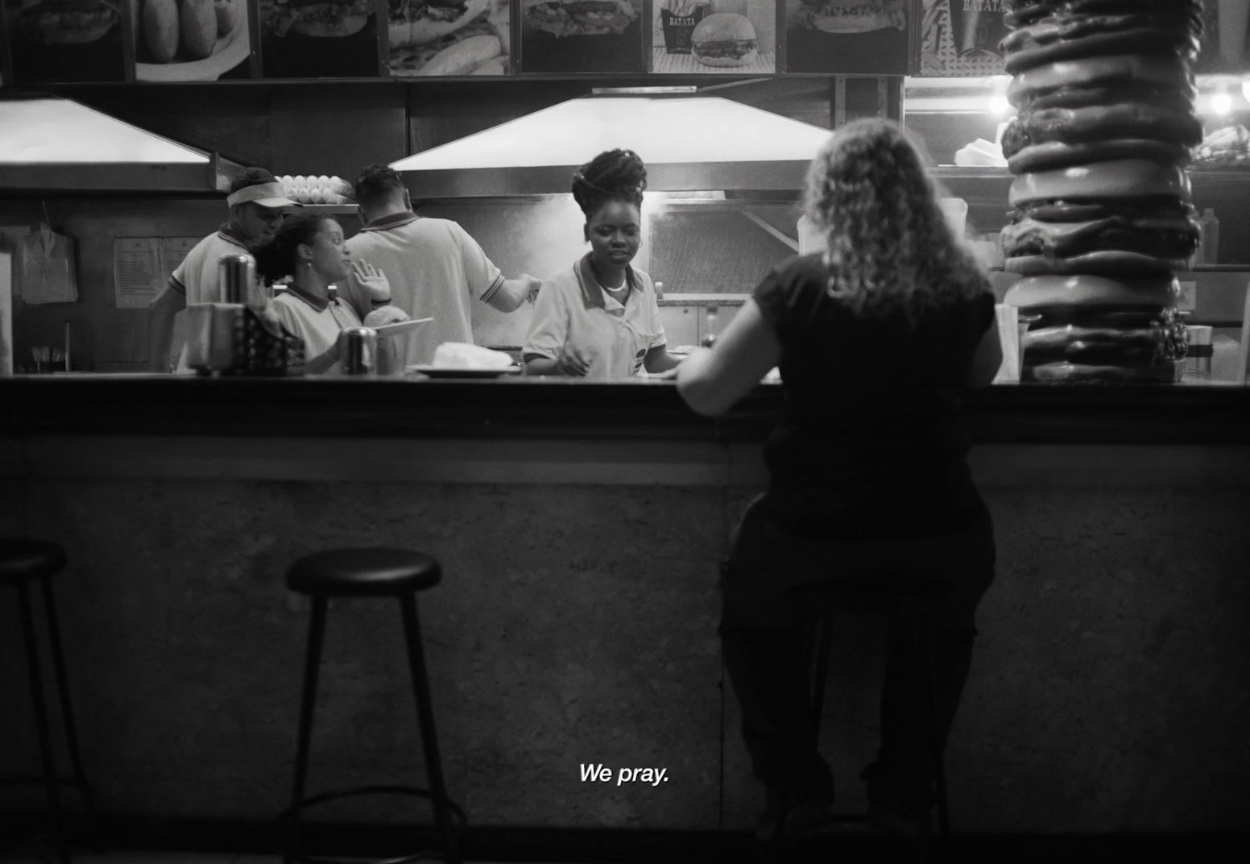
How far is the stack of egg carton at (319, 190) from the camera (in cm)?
509.4
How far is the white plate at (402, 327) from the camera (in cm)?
292.0
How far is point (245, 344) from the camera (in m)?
2.584
